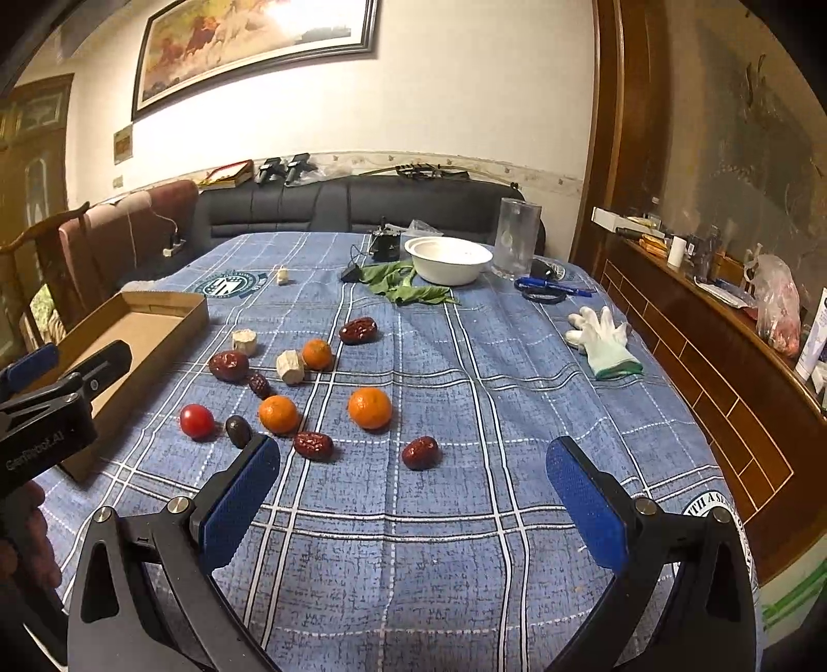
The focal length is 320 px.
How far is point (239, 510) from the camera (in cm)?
7.0
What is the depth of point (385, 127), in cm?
131.2
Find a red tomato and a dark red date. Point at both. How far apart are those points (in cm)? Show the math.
Red tomato: pixel (196, 421), depth ≈ 21.2 cm
Dark red date: pixel (357, 332), depth ≈ 35.1 cm
Difference across the image ≈ 13.8 cm
Depth difference = 35.1 - 21.2 = 13.9 cm
Straight-line distance = sqrt(difference across the image^2 + depth difference^2) = sqrt(13.8^2 + 13.9^2) = 19.6 cm
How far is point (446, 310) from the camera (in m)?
0.439
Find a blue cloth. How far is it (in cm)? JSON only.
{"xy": [371, 563], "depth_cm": 15.8}
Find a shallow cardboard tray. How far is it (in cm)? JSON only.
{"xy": [156, 323], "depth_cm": 35.2}
